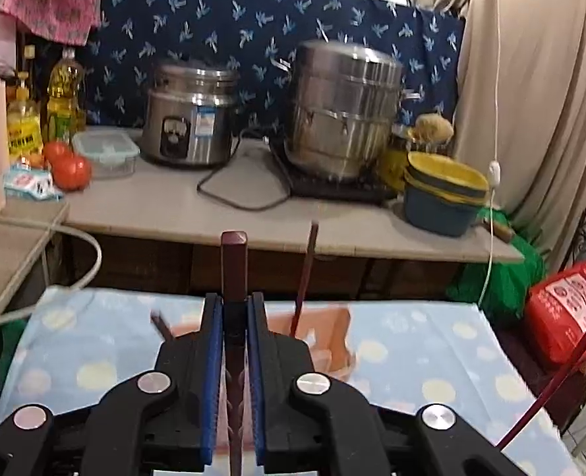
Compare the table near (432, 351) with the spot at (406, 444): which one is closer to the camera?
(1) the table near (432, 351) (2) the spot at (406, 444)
2
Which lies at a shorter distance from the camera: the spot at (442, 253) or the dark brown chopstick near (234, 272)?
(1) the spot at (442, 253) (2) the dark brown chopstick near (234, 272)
2
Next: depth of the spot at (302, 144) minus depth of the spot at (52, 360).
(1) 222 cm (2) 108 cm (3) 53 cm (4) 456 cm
3
